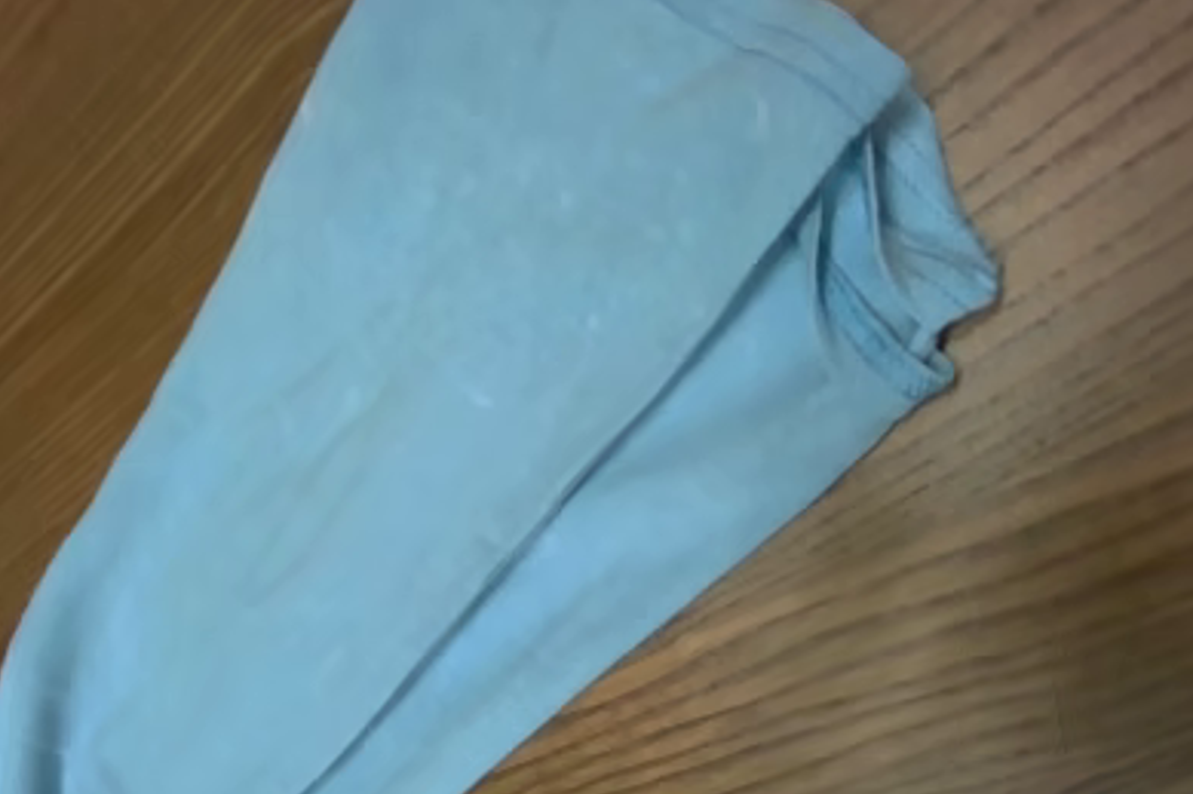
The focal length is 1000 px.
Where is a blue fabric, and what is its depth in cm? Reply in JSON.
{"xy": [605, 274], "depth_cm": 27.9}
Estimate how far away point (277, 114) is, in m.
0.322
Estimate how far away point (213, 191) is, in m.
0.335
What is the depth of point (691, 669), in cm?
28.2
